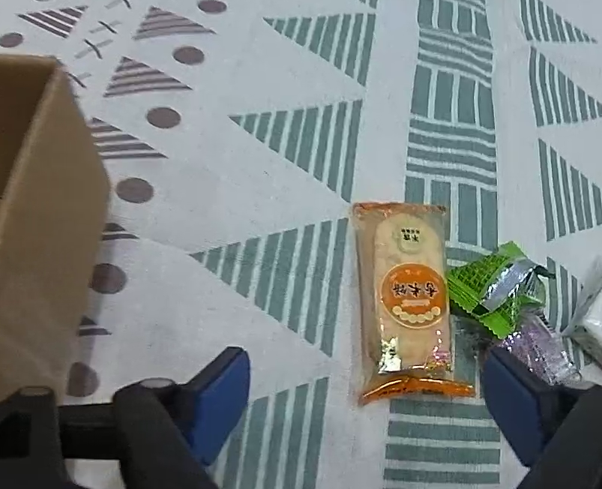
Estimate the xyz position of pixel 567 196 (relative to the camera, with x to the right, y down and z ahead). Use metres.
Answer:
(0.160, -0.029, 0.309)

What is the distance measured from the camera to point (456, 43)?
348mm

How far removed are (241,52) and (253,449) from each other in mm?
218

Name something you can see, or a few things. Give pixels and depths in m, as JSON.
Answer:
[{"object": "orange cracker pack", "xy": [403, 302], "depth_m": 0.239}, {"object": "patterned tablecloth", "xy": [299, 40], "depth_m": 0.327}]

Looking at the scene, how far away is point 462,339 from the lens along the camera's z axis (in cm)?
25.8

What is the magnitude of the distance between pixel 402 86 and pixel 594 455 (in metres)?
0.287

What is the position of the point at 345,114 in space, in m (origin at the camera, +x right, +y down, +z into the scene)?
(0.024, -0.073, 0.309)

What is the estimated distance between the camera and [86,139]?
190 mm

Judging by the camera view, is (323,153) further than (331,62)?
No

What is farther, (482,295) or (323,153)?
(323,153)

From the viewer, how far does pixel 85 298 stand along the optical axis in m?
0.204

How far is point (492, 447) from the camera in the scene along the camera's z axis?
0.234 m

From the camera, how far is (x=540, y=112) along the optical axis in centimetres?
33.5

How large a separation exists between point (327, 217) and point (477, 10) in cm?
22.4

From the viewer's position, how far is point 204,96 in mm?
293

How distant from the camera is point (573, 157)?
324 mm

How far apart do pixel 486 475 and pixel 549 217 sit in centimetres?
15.2
